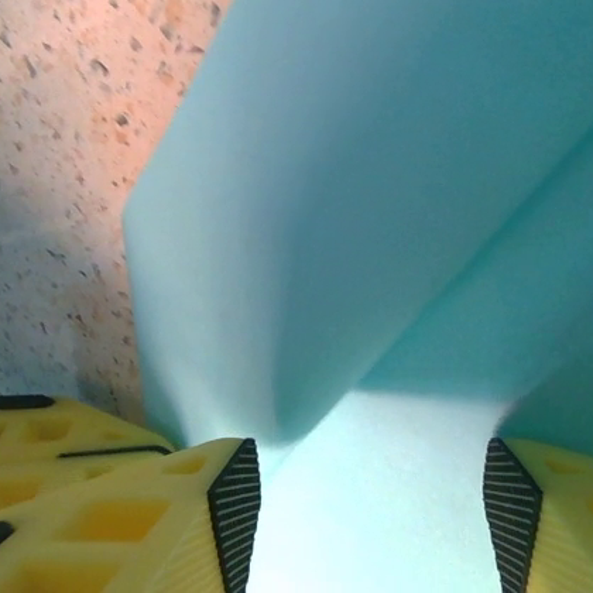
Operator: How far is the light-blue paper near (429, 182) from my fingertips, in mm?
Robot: approx 48 mm
